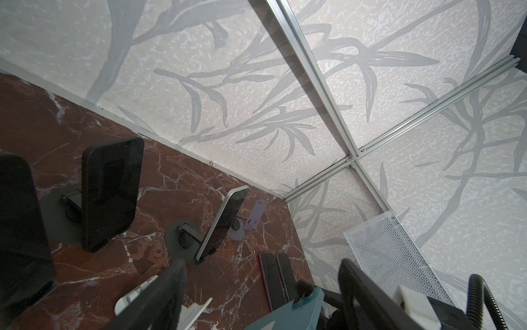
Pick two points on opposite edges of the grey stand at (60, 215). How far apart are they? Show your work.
Physical span ≈ 7.3 cm
Edge pixels: (59, 188), (61, 242)
Span in the image = √((61 − 59)² + (242 − 188)²) = 54 px
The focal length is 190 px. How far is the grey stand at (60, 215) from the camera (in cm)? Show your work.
Distance from the camera = focal length × physical span ÷ span in the image = 190 × 7.3 ÷ 54 = 25.7 cm
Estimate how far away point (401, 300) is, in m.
0.157
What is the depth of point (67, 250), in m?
0.242
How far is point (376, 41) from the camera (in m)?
0.472
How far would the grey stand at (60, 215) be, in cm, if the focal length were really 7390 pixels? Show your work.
Distance from the camera = focal length × physical span ÷ span in the image = 7390 × 7.3 ÷ 54 = 999.0 cm
